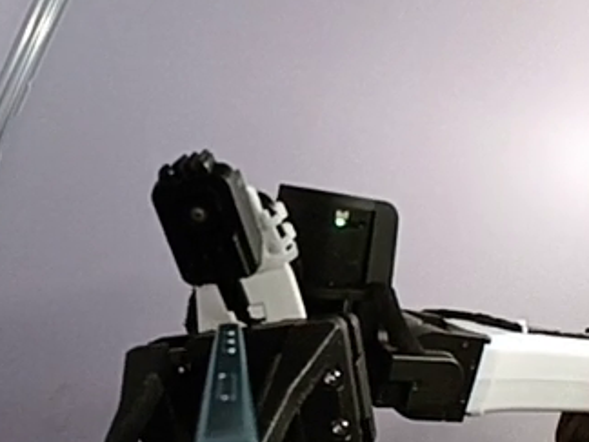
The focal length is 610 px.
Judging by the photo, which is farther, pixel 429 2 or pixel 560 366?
pixel 429 2

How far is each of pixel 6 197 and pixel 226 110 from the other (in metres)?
0.336

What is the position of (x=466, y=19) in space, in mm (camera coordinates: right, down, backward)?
(221, -250, -726)

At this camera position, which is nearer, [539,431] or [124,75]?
[539,431]

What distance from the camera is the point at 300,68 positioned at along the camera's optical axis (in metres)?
0.750

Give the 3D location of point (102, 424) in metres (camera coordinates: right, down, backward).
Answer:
(-0.242, 0.266, -0.735)

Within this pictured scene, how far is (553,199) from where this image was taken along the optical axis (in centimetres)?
68.7

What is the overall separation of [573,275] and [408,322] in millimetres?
411

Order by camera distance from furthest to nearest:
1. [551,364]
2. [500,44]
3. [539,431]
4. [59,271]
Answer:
[59,271] > [500,44] > [539,431] > [551,364]

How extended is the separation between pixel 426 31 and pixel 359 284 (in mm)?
491

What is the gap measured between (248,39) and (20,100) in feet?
1.119

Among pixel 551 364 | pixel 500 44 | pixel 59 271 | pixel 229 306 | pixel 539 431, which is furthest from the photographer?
pixel 59 271

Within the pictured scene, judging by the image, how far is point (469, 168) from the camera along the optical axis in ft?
2.316

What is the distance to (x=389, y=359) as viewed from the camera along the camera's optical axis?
335 millimetres

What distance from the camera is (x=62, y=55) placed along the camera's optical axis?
80.4cm

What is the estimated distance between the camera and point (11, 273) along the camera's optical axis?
776 millimetres

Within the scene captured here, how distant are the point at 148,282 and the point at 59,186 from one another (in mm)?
185

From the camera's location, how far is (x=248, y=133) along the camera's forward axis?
0.750m

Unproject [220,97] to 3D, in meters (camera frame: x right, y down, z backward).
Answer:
(-0.092, -0.157, -0.761)

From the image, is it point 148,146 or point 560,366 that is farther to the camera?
point 148,146

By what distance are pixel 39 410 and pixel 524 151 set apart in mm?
702

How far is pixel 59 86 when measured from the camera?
0.799 m

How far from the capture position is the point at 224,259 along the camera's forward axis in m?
0.259
